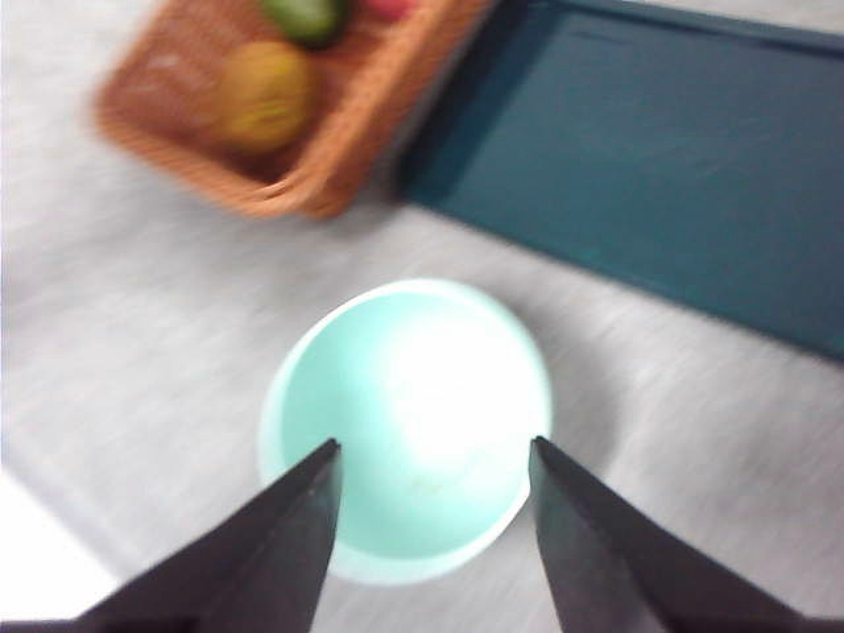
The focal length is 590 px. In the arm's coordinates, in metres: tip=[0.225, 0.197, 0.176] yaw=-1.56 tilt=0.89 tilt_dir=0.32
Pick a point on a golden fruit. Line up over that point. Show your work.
Golden fruit: pixel (267, 92)
Spot straight below the gripper: (562, 538)
Error right in the picture ≈ -0.139 m
Error up in the picture ≈ 0.246 m
Picture right, in the arm's axes = (cos(yaw), sin(yaw)) = (cos(-1.56), sin(-1.56)) = (0.011, -1.000)
Picture up, in the arm's axes = (-sin(yaw), cos(yaw)) = (1.000, 0.011)
Move = error right · picture right + error up · picture up = -0.139 · (0.011, -1.000) + 0.246 · (1.000, 0.011) = (0.244, 0.142) m
New position = tip + move = (0.225, 0.197) + (0.244, 0.142) = (0.469, 0.339) m
Distance to move = √(0.244² + 0.142²) = 0.282 m
Lined up before moving (within 0.02 m)? 0.282 ≥ 0.02, so no
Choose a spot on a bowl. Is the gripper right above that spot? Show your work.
Bowl: pixel (408, 422)
Spot straight below the gripper: (562, 538)
Error right in the picture ≈ -0.069 m
Error up in the picture ≈ 0.055 m
Picture right, in the arm's axes = (cos(yaw), sin(yaw)) = (cos(-1.56), sin(-1.56)) = (0.011, -1.000)
Picture up, in the arm's axes = (-sin(yaw), cos(yaw)) = (1.000, 0.011)
Move = error right · picture right + error up · picture up = -0.069 · (0.011, -1.000) + 0.055 · (1.000, 0.011) = (0.054, 0.070) m
New position = tip + move = (0.225, 0.197) + (0.054, 0.070) = (0.279, 0.267) m
Distance to move = √(0.054² + 0.070²) = 0.088 m
Lined up (within 0.02 m)? 0.088 ≥ 0.02, so no
